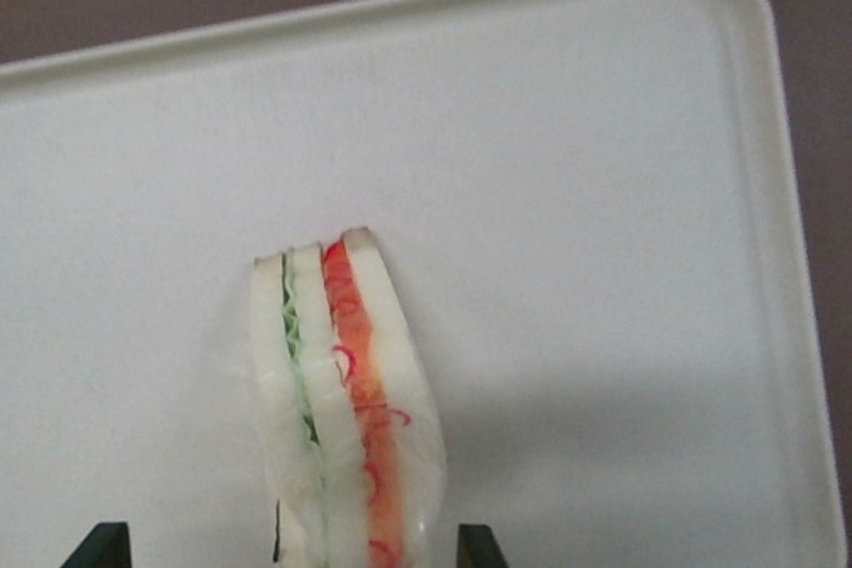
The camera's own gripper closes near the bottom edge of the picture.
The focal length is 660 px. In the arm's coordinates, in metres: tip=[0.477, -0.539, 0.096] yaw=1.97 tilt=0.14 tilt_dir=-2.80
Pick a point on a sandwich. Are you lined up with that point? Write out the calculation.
Sandwich: pixel (347, 460)
Spot straight below the gripper: (304, 512)
Error right in the image ≈ 0.013 m
Error up in the image ≈ 0.014 m
Image right, in the arm's axes = (cos(yaw), sin(yaw)) = (cos(1.97), sin(1.97)) = (-0.389, 0.921)
Image up, in the arm's axes = (-sin(yaw), cos(yaw)) = (-0.921, -0.389)
Move = error right × image right + error up × image up = 0.013 × (-0.389, 0.921) + 0.014 × (-0.921, -0.389) = (-0.018, 0.007) m
Target = tip + move = (0.477, -0.539) + (-0.018, 0.007) = (0.459, -0.532) m
Distance to move = √((-0.018)² + 0.007²) = 0.019 m
Lined up (within 0.02 m)? 0.019 < 0.02, so yes
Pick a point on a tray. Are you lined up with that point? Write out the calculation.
Tray: pixel (55, 256)
Spot straight below the gripper: (304, 512)
Error right in the image ≈ -0.098 m
Error up in the image ≈ 0.081 m
Image right, in the arm's axes = (cos(yaw), sin(yaw)) = (cos(1.97), sin(1.97)) = (-0.389, 0.921)
Image up, in the arm's axes = (-sin(yaw), cos(yaw)) = (-0.921, -0.389)
Move = error right × image right + error up × image up = -0.098 × (-0.389, 0.921) + 0.081 × (-0.921, -0.389) = (-0.036, -0.122) m
Target = tip + move = (0.477, -0.539) + (-0.036, -0.122) = (0.441, -0.661) m
Distance to move = √((-0.036)² + (-0.122)²) = 0.127 m
Lined up (within 0.02 m)? 0.127 ≥ 0.02, so no
